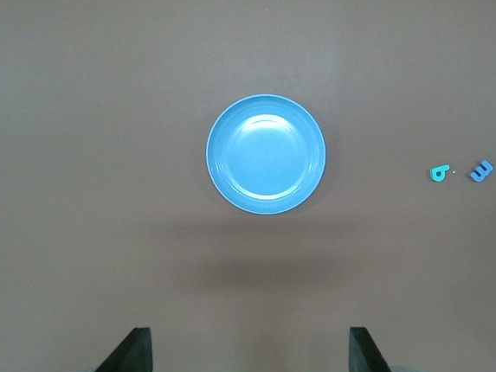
Query: Along the approach direction, how far is the blue plate at (265,153) past the fingertips? (Unit: millimeters)
Result: ~420 mm.
Query: in gripper-cam coordinates, is the blue plate at (265,153) an up move or a down move?
Result: Up.
